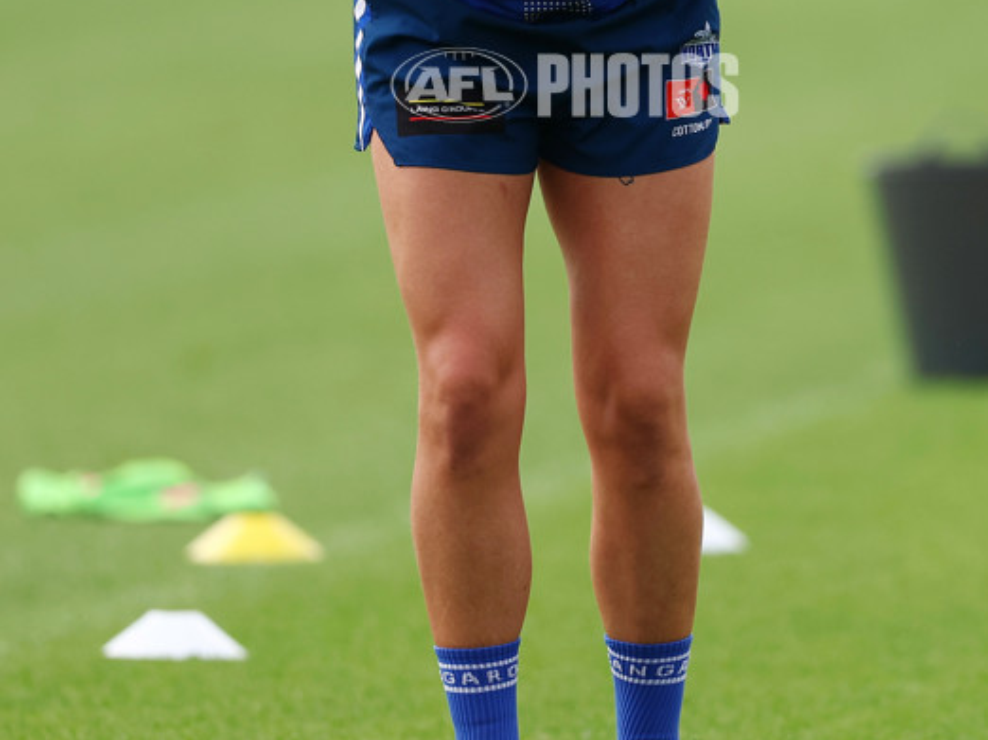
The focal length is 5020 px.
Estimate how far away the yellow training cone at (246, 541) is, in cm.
1103.1
